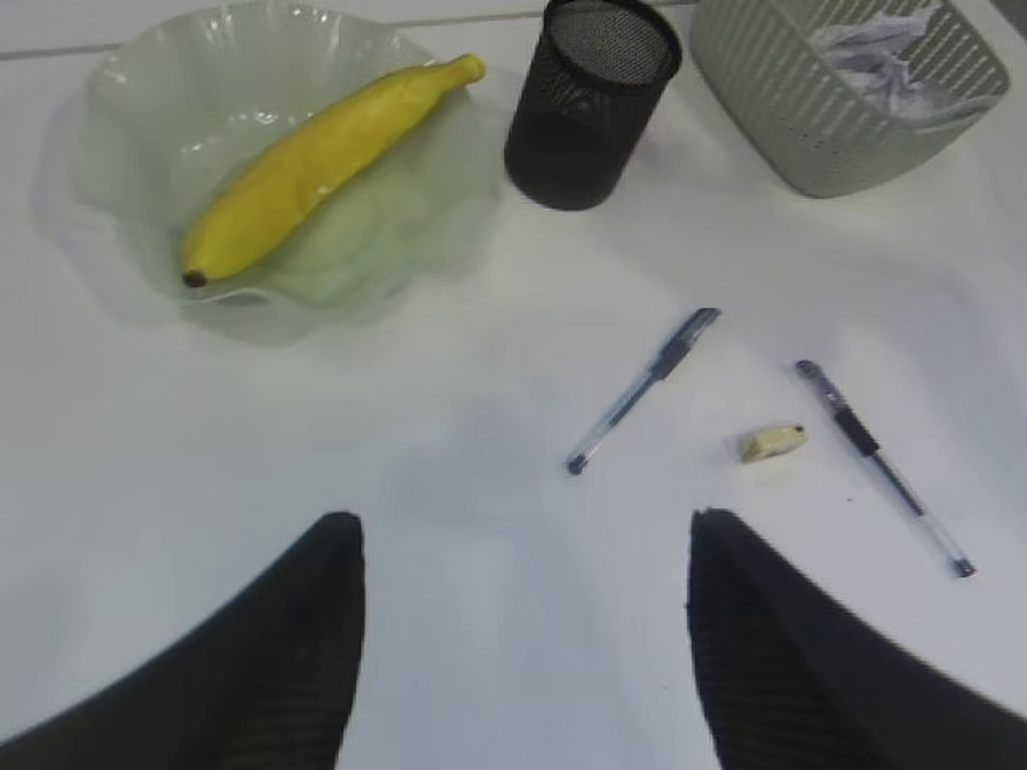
Quick one: is the yellow banana at (x=305, y=167) under 0.8 inches wide?
Nope.
